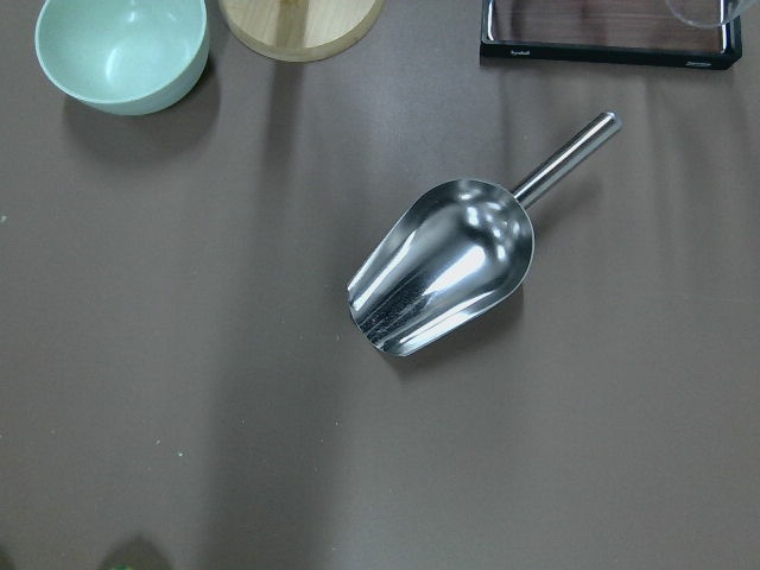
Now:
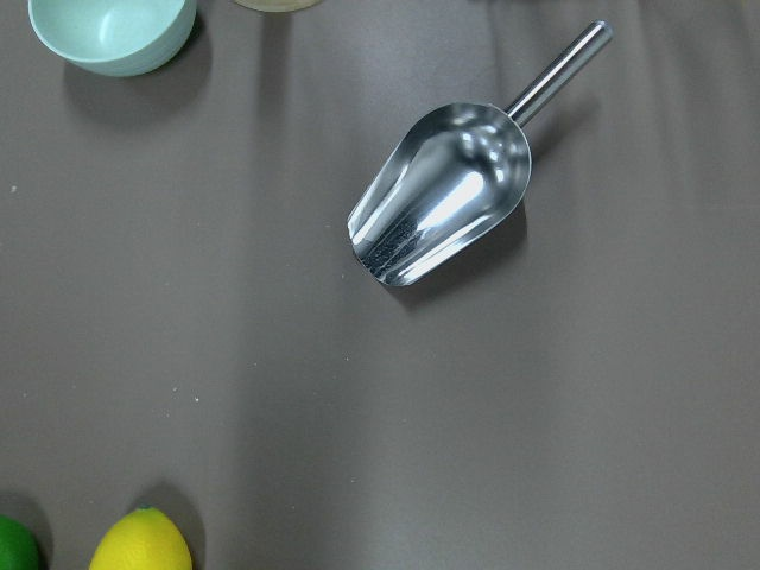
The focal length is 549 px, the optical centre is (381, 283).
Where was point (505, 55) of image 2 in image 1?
[513, 128]
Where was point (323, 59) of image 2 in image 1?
[333, 115]
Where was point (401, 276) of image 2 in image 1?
[400, 345]
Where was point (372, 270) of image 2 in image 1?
[369, 335]
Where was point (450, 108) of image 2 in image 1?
[457, 184]
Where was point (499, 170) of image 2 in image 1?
[501, 247]
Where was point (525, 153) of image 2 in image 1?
[528, 234]
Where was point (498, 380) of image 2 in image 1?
[486, 455]
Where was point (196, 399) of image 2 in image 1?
[180, 454]
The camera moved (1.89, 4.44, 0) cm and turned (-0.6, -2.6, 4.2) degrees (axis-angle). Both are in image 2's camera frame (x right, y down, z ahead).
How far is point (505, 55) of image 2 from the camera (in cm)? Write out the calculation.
Same point in image 1: (513, 128)
Lens distortion: small
Without the rotation = (513, 128) rotated by (0.6, 2.6, -4.2) degrees = (528, 110)
Disparity in y = 110 - 55 = 55 px
Pixels from centre = 110 - 283 = -173 px
Depth = (focal length * move down - pixels from centre * move ahead) / disparity = (549 * 4.44 - (-173) * 0) / 55 = (2437.56 - 0) / 55 = 2437.56 / 55 = 44.3 cm
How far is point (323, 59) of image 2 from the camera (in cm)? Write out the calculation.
Same point in image 1: (333, 115)
Lens distortion: small
Without the rotation = (333, 115) rotated by (0.6, 2.6, -4.2) degrees = (346, 112)
Disparity in y = 112 - 59 = 53 px
Pixels from centre = 112 - 283 = -171 px
Depth = (focal length * move down - pixels from centre * move ahead) / disparity = (549 * 4.44 - (-171) * 0) / 53 = (2437.56 - 0) / 53 = 2437.56 / 53 = 46.0 cm
